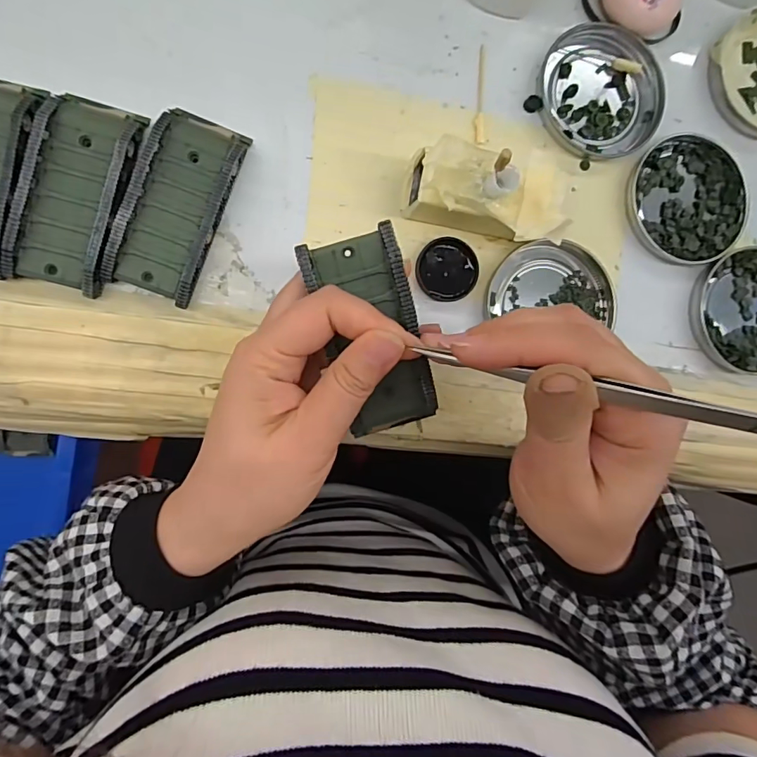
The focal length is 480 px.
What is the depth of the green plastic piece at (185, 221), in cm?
24.6
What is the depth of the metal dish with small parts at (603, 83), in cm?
29.1
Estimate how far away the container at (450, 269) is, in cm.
27.5
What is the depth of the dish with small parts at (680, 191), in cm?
29.8
